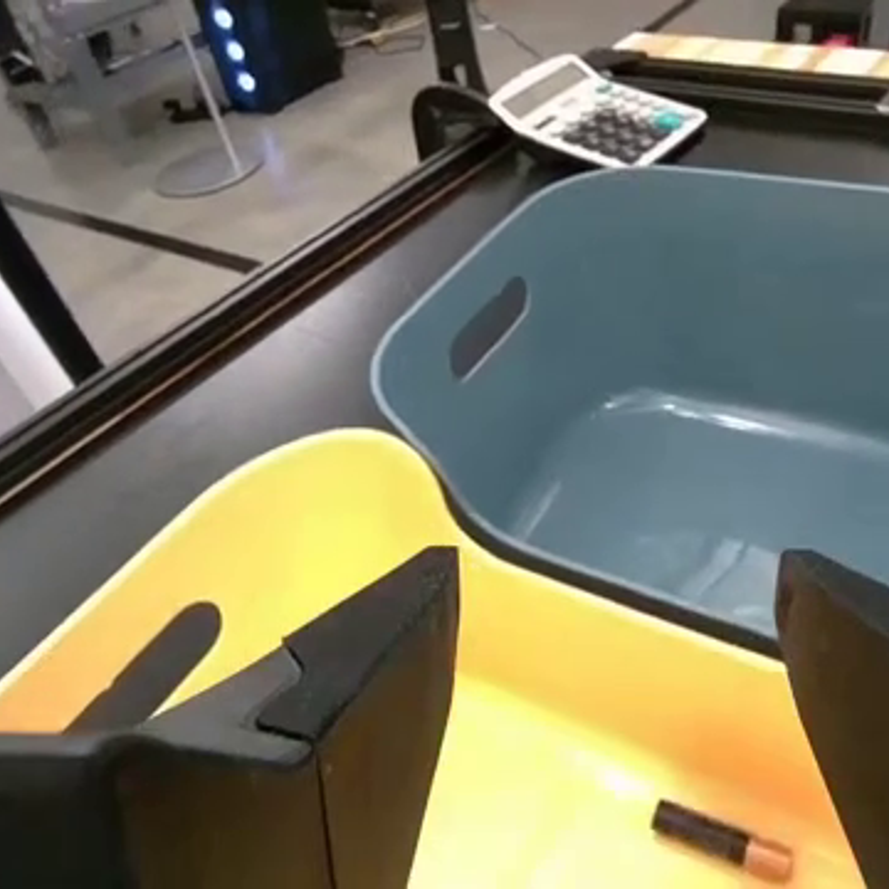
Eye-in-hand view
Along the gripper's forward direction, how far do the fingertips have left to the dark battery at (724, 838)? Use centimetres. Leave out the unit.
10.1
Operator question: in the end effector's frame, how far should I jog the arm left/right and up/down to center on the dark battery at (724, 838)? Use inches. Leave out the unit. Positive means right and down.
+1.9, +5.8
